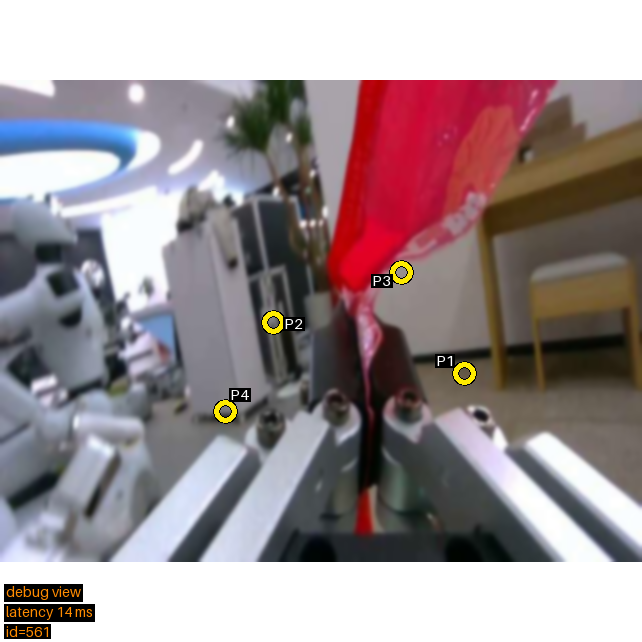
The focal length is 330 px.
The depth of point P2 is 2.7 m.
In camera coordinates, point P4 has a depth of 2.3 m.
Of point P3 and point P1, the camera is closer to point P1.
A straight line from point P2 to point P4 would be 0.7 m long.
